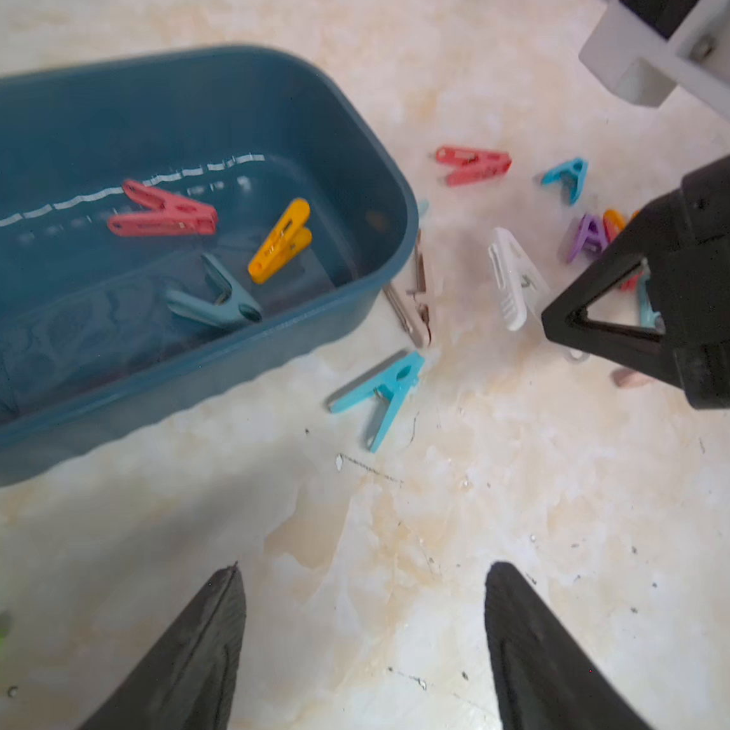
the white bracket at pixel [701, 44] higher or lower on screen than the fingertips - Higher.
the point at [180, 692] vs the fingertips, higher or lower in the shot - Lower.
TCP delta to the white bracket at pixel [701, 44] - Right 11.5 cm, up 11.0 cm, forward 10.7 cm.
